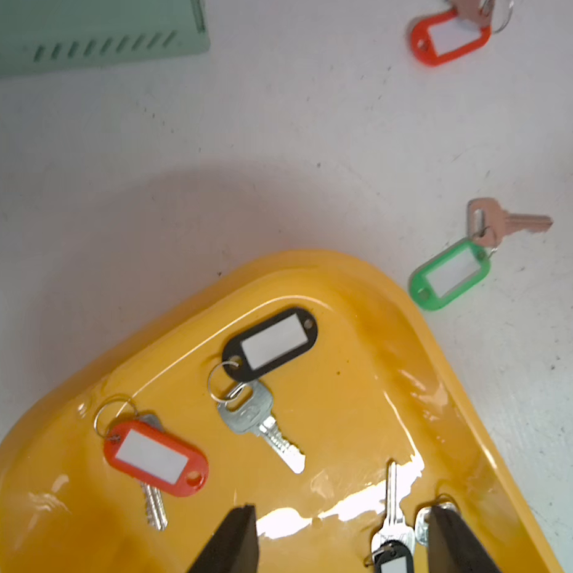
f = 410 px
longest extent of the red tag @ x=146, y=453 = 5 centimeters.
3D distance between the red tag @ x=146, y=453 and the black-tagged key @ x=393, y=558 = 14 centimeters.
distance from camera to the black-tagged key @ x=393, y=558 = 22 centimeters.
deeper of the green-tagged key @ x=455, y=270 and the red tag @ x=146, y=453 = The green-tagged key.
